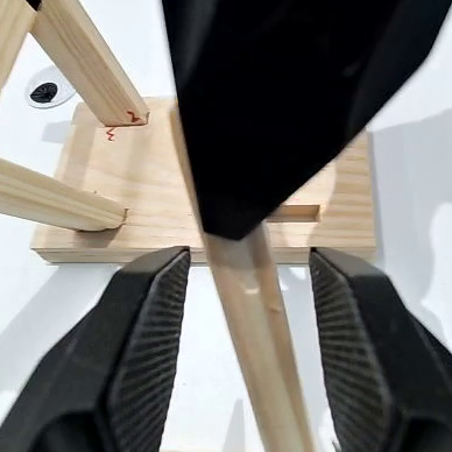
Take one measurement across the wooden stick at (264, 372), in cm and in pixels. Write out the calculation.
Real size ~ 1.6 cm
Endpoints: (245, 378), (295, 365)
Size in pixels = sqrt((295 - 245)**2 + (378 - 365)**2) = 52 px
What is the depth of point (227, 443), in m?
0.215
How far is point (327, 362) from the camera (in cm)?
9.0
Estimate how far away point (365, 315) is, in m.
0.064
